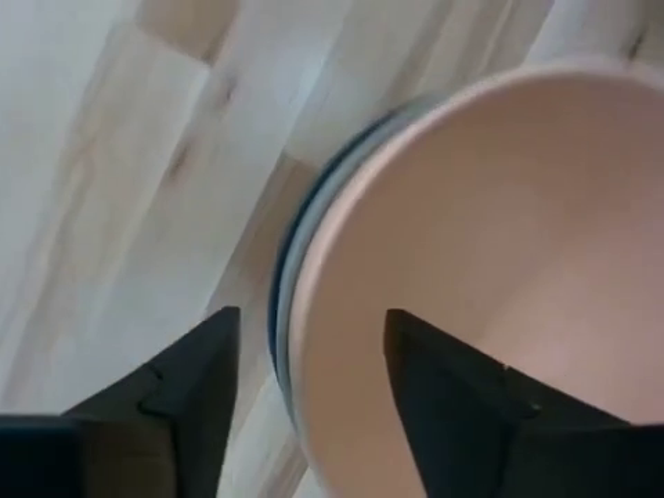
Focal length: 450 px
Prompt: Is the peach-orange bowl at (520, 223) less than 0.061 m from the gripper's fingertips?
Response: nope

